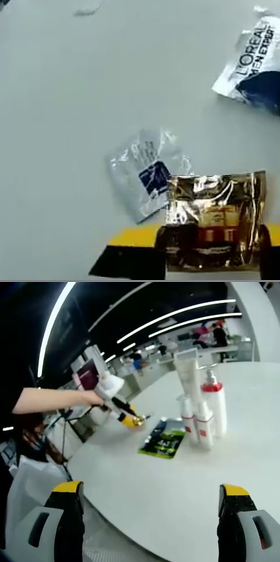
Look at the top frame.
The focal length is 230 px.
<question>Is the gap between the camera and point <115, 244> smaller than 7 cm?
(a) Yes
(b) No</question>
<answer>b</answer>
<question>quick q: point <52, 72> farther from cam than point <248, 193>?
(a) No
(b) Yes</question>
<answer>b</answer>
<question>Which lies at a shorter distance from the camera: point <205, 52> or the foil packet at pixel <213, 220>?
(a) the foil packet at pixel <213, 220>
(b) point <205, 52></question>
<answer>a</answer>
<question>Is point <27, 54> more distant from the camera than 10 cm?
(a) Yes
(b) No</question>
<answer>a</answer>
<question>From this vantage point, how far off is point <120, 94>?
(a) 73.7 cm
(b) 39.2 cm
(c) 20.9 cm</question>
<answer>c</answer>
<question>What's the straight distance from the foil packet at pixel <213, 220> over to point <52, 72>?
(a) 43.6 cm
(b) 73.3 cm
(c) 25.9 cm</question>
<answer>c</answer>
